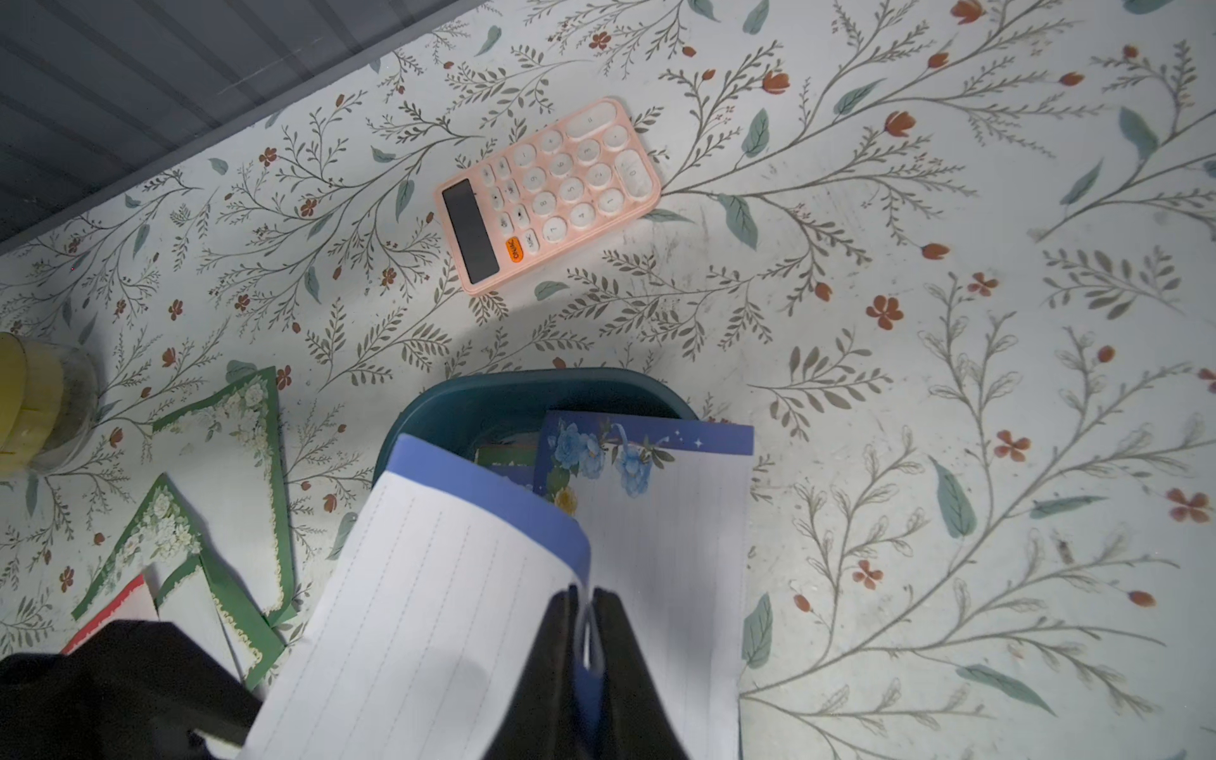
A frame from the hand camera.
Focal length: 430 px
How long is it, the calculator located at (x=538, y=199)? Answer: 0.141 metres
